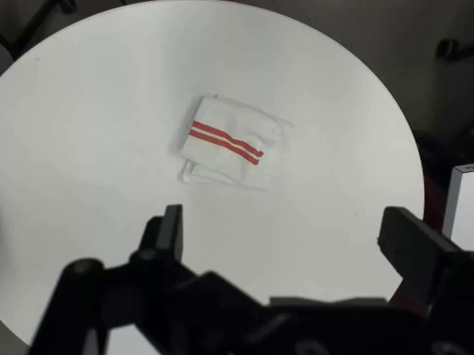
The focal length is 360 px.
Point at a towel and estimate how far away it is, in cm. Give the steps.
Location: (221, 153)
Opposite edges: (186, 133), (275, 160)
Size in pixels = sqrt((275 - 186)^2 + (160 - 133)^2) = 93 px
Actual size: about 16.1 cm
Depth = focal length * actual size / size in pixels = 360 * 16.1 / 93 = 62.3 cm
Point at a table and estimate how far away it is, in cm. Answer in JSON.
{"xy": [69, 163], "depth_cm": 64.1}
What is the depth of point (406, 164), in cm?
63.0
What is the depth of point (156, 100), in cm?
59.4
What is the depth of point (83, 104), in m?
0.596
